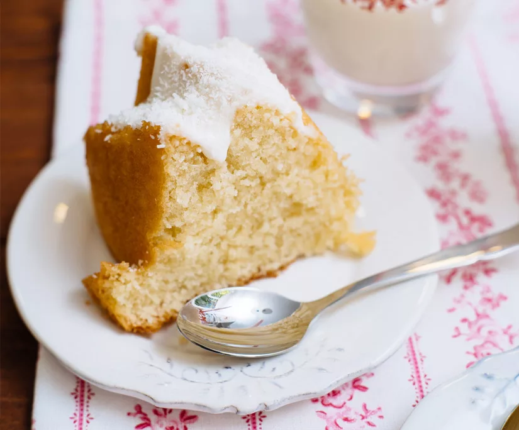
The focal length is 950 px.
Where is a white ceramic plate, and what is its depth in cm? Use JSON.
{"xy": [199, 372], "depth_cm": 34.1}
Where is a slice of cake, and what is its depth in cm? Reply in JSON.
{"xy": [209, 181], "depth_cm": 36.1}
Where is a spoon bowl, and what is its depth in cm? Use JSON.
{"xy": [245, 322], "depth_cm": 35.5}
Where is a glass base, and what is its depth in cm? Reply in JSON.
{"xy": [373, 94], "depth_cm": 46.1}
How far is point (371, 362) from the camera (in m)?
0.336
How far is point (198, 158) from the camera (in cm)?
35.3
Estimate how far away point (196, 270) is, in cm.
37.5
